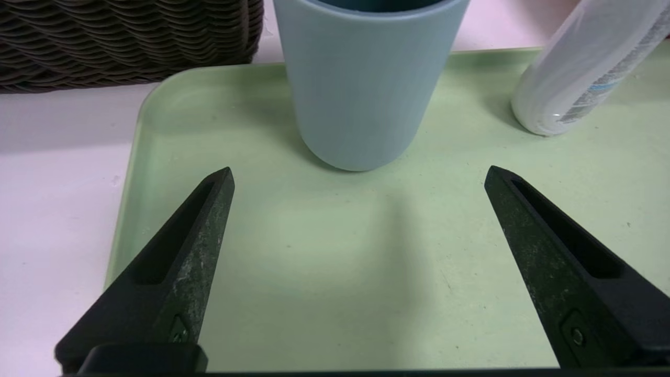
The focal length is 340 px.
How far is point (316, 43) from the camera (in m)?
0.108
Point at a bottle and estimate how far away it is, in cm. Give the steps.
Position in the image: (585, 67)
Endpoints: (560, 26), (617, 84)
Size in the image = sqrt((617 - 560)^2 + (84 - 26)^2) = 81 px
Actual size: about 4.0 cm
Distance from the camera = focal length * actual size / size in the image = 340 * 4.0 / 81 = 16.8 cm
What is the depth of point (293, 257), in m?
0.174
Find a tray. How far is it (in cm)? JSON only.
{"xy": [335, 292], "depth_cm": 16.5}
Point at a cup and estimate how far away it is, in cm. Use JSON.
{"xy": [367, 84], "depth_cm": 12.0}
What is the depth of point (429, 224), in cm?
18.1
